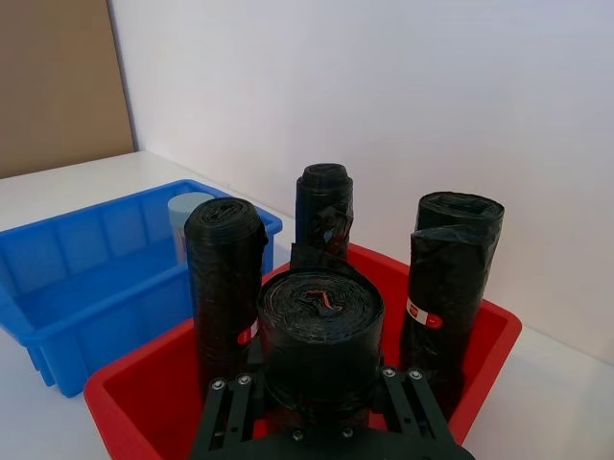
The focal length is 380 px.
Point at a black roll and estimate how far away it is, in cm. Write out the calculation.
Location: (320, 315)
Opposite edges: (263, 346), (379, 346)
Span in pixels = 379 - 263 = 116 px
Physical span: about 4.0 cm
Depth = focal length * physical span / span in pixels = 380 * 4.0 / 116 = 13.1 cm
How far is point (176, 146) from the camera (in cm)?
71.4
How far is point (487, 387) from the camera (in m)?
0.22
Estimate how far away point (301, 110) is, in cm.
47.3
